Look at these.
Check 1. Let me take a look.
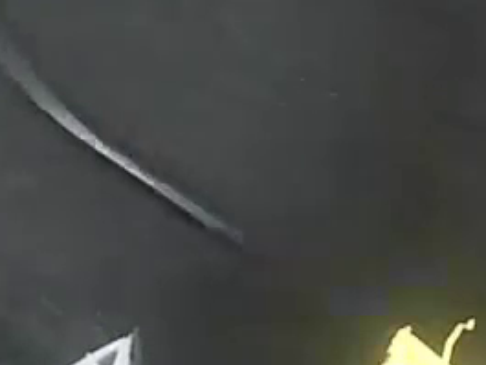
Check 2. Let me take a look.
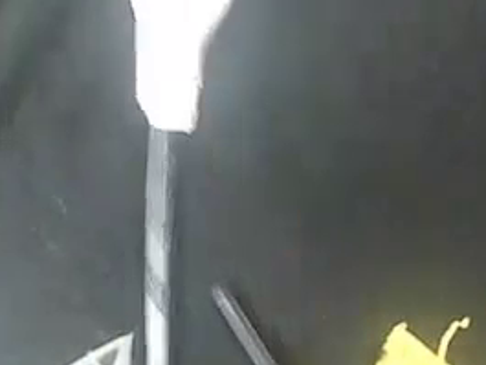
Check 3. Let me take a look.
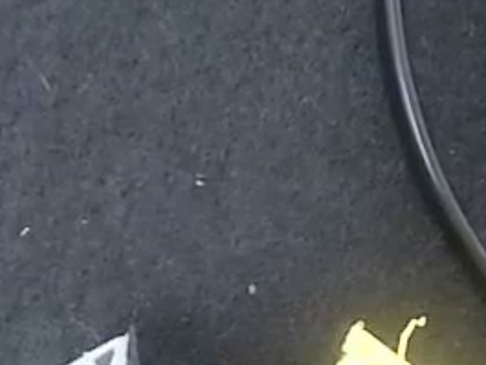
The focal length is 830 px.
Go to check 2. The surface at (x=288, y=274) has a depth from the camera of 6.9 inches.
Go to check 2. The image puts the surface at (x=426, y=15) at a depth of 6.6 inches.
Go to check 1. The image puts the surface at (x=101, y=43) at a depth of 6.9 inches.
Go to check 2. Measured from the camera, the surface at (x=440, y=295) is 7.1 inches away.
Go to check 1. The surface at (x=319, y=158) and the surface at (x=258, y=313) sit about 1.4 inches from each other.
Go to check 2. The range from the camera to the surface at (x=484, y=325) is 7.2 inches.
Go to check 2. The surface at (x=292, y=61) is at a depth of 6.6 inches.
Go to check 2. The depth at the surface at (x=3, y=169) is 6.5 inches.
